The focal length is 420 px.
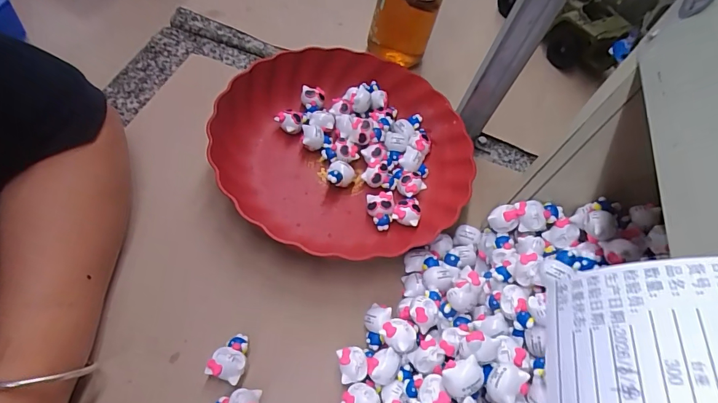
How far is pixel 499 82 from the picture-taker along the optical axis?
40.2 cm

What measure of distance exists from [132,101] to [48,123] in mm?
118

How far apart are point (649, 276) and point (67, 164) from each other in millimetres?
343

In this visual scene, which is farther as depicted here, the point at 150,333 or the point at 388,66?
the point at 388,66

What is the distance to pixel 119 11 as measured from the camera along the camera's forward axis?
1.393 metres

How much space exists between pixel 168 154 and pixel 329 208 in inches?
6.20

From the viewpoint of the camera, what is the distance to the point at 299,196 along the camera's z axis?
1.313 ft

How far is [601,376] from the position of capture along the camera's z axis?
11.3cm

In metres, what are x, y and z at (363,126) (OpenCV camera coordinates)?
(0.005, -0.076, 0.420)

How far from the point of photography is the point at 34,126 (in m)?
0.310

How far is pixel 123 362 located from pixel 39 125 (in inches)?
7.33

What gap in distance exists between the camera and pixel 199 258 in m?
0.345

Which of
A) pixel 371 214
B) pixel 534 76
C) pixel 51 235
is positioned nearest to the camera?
pixel 51 235

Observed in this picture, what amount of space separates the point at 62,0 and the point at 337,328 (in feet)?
5.217

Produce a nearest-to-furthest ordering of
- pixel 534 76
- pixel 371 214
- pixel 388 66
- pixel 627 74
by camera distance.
pixel 627 74
pixel 371 214
pixel 388 66
pixel 534 76

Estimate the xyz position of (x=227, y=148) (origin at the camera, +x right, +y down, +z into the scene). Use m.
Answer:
(-0.123, -0.049, 0.388)

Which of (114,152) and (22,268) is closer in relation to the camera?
(22,268)

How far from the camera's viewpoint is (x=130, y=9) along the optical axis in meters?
1.395

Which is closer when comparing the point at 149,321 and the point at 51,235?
the point at 51,235

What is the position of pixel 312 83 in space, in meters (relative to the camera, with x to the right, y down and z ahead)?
(-0.050, -0.128, 0.454)

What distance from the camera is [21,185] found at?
28.3 cm

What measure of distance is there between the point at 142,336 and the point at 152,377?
3.1cm

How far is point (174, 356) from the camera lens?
0.312 m
